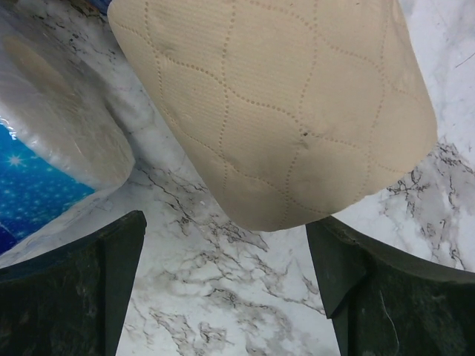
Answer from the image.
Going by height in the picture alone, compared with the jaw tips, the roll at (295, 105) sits higher.
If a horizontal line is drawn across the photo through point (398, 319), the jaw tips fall above it.
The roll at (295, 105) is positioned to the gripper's right.
